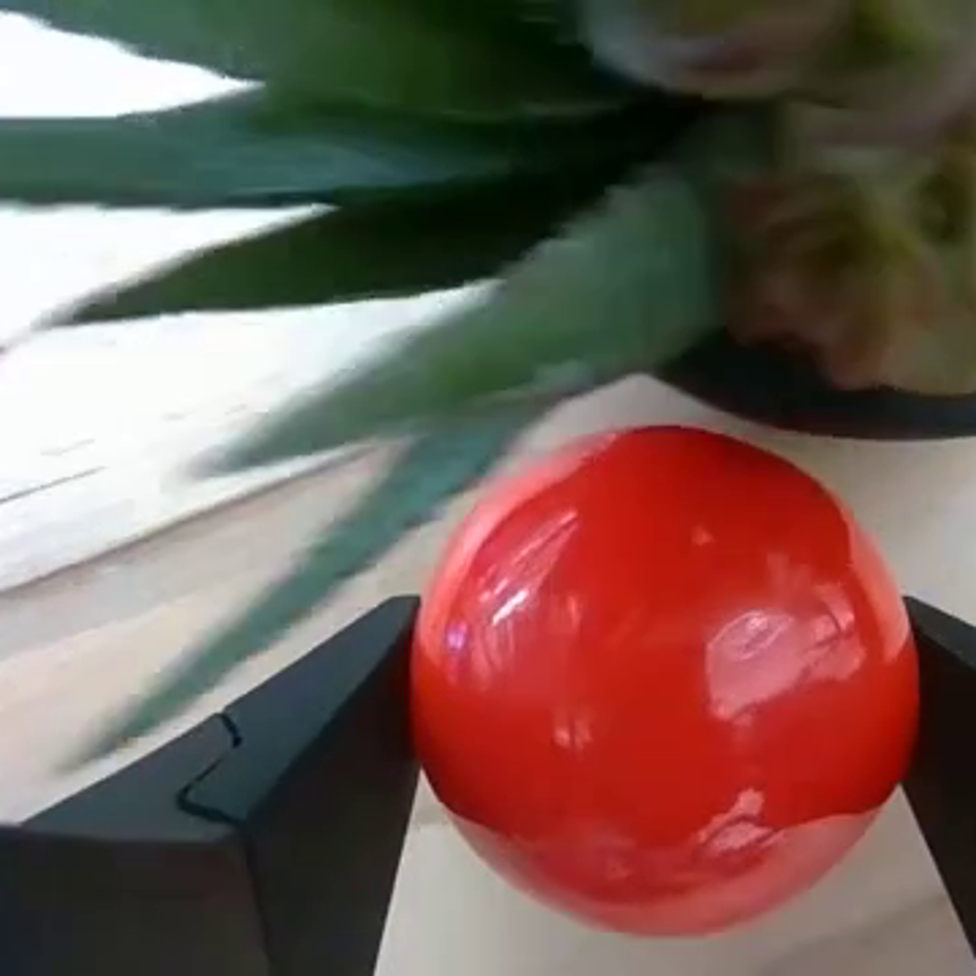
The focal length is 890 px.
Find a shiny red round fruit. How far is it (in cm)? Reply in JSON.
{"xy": [660, 652], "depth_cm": 8.0}
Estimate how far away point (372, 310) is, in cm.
14.1
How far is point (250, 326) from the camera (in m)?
0.143
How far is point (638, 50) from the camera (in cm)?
4.2
